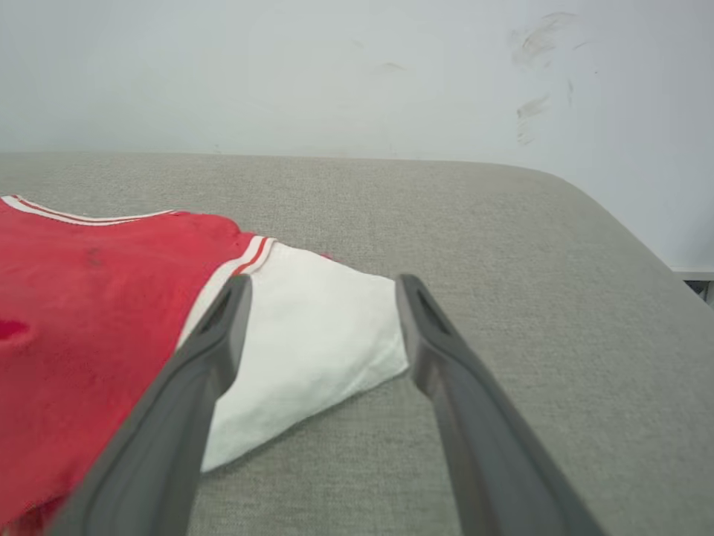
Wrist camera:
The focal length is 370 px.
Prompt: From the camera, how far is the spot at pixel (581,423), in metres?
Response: 0.190 m

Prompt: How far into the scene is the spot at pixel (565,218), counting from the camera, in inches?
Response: 13.8 in

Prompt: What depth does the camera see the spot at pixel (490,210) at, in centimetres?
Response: 34.2 cm

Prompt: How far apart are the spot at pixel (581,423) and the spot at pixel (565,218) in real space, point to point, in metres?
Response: 0.218 m

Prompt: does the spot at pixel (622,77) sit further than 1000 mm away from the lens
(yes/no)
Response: no

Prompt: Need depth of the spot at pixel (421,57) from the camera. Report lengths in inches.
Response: 19.9 in

